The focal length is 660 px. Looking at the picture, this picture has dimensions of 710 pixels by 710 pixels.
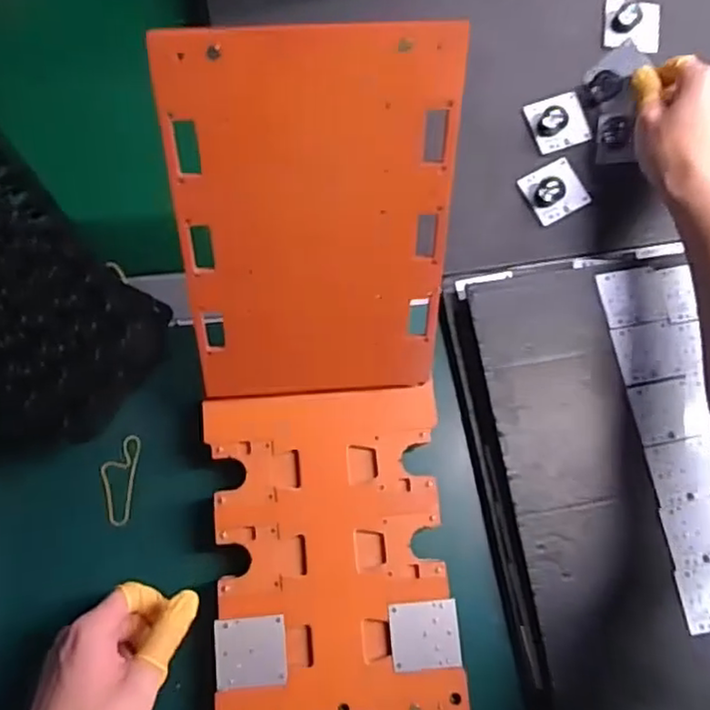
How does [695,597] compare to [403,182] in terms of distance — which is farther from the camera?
[695,597]

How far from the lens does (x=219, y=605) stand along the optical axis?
43.6cm

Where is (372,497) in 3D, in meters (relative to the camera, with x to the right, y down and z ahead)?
(0.012, 0.102, 0.468)

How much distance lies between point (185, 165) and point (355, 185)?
0.096 meters

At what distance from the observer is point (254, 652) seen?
430mm

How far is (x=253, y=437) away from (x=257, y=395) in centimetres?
3.0

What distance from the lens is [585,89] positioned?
0.570 meters

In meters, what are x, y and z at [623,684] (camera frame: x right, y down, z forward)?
(0.181, 0.223, 0.445)

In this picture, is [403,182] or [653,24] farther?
[653,24]

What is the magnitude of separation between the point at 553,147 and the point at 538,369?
0.648ft

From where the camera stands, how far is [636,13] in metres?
0.583

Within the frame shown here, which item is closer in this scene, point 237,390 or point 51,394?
point 51,394

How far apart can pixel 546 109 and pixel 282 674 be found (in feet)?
1.573

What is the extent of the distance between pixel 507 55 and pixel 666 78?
18.0 centimetres

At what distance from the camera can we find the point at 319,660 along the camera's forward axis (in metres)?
0.434

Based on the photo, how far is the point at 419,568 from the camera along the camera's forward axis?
455 mm

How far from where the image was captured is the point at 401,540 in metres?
0.461

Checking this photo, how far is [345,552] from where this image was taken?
0.456 m

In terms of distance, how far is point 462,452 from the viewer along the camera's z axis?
51.2 cm

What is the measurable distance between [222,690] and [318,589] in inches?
3.53

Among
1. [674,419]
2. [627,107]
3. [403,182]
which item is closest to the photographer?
[403,182]

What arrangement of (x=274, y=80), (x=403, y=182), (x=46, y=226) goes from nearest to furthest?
(x=274, y=80)
(x=403, y=182)
(x=46, y=226)

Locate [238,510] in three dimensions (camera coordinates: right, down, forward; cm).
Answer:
(-8.2, 10.9, 45.5)
